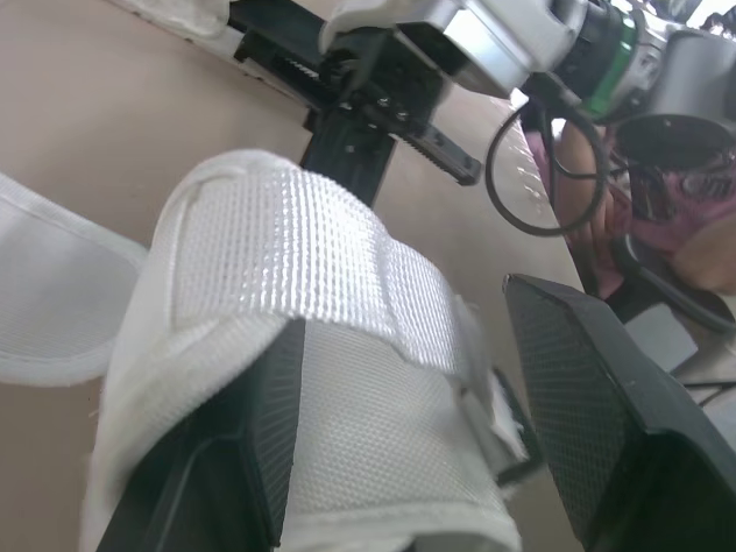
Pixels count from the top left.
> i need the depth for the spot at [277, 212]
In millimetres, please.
69 millimetres
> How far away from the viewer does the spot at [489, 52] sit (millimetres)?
162 millimetres
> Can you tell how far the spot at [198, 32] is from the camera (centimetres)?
28.9 centimetres
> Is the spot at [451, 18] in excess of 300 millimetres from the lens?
no
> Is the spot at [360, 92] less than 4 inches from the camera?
no
